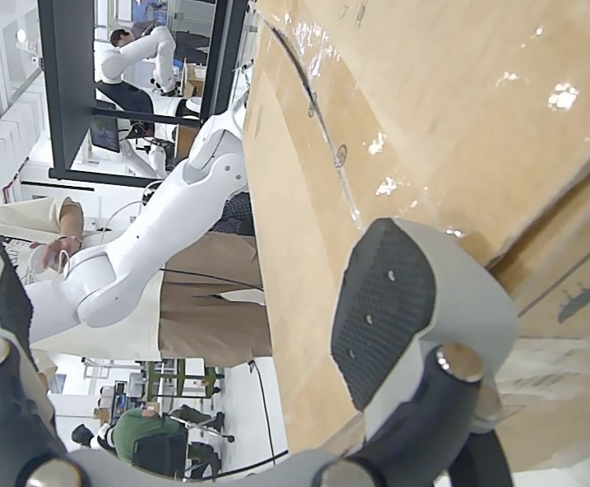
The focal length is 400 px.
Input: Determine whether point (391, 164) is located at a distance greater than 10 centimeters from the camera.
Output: Yes.
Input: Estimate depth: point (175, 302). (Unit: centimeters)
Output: About 94.9 centimeters.
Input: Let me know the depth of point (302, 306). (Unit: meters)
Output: About 0.201 meters.
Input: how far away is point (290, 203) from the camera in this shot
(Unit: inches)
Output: About 8.9 inches.
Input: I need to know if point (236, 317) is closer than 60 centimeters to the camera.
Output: No.
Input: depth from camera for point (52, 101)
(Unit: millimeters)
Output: About 640 millimeters.
